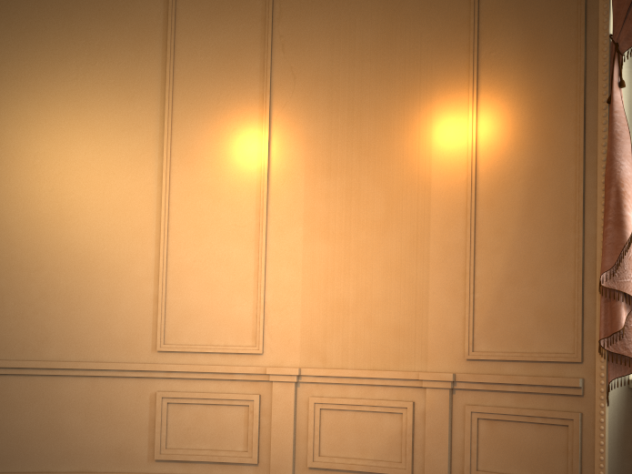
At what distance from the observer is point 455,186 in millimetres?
4862

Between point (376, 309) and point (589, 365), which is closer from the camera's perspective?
point (589, 365)

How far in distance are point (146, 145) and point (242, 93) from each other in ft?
2.37

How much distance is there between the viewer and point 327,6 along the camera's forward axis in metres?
5.42

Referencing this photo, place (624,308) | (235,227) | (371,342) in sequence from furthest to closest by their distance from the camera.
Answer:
(235,227) > (371,342) > (624,308)

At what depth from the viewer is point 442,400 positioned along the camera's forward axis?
4.66m

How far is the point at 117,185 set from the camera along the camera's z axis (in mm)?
5401

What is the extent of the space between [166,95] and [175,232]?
0.91 meters

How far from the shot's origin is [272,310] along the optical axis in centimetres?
522

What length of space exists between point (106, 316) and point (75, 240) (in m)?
0.54

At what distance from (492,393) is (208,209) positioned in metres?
2.19

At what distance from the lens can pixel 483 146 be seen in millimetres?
4796

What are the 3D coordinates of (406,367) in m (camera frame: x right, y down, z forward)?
(0.55, 0.79, 4.85)

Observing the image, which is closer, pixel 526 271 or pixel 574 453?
pixel 574 453

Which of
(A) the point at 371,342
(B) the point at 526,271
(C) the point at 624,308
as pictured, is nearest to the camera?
(C) the point at 624,308

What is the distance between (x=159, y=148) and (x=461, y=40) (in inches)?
81.0

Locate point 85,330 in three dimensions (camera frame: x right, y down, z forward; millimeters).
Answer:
(-1509, 613, 5241)

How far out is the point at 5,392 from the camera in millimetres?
5077

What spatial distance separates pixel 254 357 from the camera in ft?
17.0

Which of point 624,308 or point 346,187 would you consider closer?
point 624,308

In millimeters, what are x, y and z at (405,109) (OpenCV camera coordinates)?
(551, -783, 5102)

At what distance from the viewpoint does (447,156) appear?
16.1 feet

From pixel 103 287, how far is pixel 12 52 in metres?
1.64
